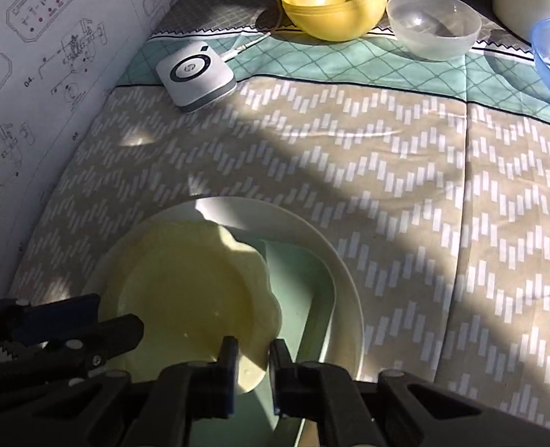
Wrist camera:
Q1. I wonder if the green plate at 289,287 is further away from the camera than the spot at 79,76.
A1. nope

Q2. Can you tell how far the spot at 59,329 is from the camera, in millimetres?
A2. 156

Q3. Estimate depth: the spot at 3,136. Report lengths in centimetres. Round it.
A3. 27

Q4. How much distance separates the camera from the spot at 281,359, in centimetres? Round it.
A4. 11

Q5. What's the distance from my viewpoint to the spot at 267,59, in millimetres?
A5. 340

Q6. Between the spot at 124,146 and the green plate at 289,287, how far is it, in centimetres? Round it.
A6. 22

